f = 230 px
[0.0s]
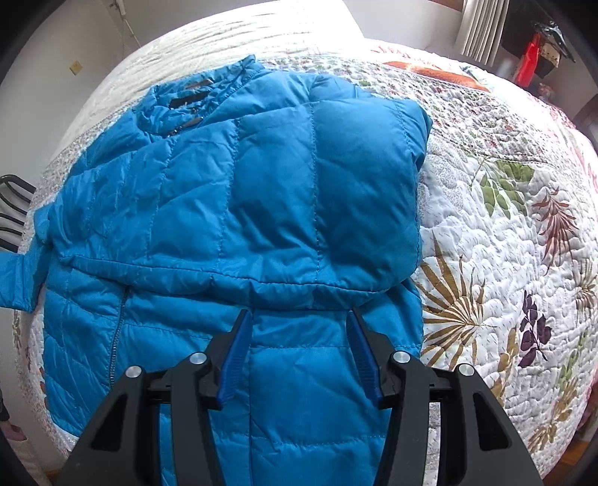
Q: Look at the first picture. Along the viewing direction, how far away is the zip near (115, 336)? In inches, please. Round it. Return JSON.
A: {"estimate_in": 5}
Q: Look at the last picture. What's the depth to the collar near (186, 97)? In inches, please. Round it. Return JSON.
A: {"estimate_in": 9}
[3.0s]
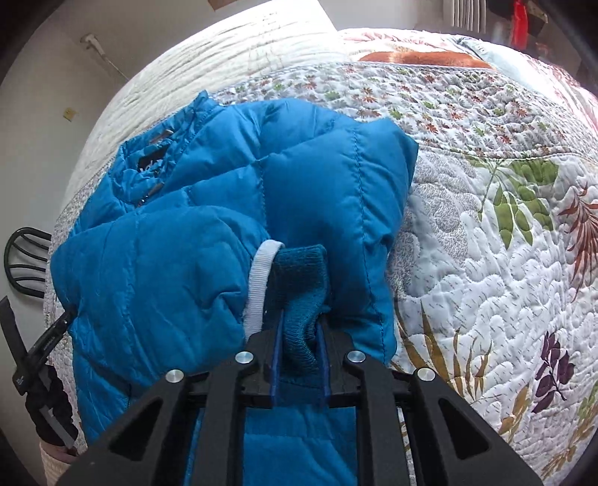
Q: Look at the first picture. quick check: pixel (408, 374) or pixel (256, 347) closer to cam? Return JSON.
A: {"estimate": "pixel (408, 374)"}
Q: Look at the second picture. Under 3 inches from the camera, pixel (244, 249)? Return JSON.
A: {"estimate": false}
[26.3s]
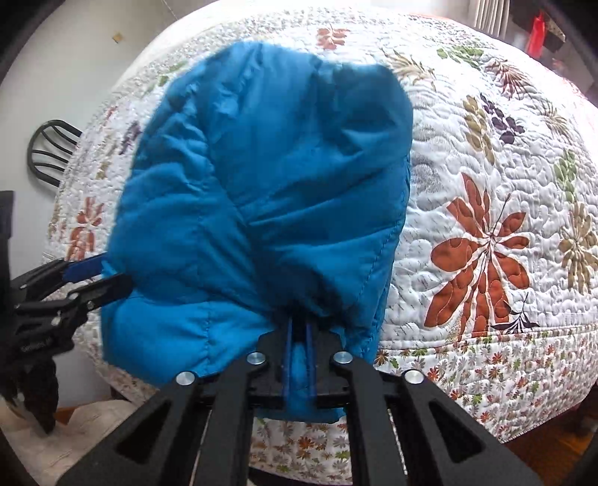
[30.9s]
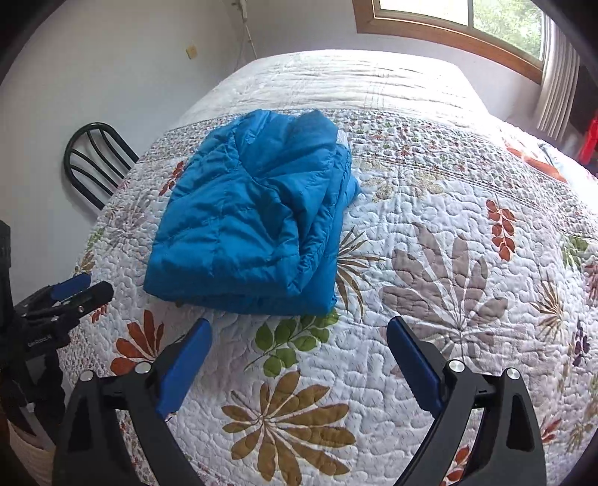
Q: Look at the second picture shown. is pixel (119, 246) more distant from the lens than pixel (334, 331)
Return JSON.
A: {"estimate": true}
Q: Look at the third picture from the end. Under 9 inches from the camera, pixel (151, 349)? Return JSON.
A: {"estimate": true}
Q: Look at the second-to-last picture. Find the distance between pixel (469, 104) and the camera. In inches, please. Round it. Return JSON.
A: {"estimate_in": 7}
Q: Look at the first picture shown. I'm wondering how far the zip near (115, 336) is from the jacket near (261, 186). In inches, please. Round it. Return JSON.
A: {"estimate_in": 7}
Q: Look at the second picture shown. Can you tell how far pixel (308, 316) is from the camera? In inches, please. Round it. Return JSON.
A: {"estimate_in": 4}
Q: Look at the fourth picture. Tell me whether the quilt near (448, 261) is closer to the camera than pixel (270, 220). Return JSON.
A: {"estimate": false}
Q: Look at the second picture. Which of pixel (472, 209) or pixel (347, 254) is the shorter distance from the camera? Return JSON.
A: {"estimate": "pixel (347, 254)"}
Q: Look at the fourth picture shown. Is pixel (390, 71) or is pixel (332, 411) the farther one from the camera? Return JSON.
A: {"estimate": "pixel (390, 71)"}
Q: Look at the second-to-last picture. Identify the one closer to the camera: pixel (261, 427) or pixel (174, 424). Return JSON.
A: {"estimate": "pixel (174, 424)"}
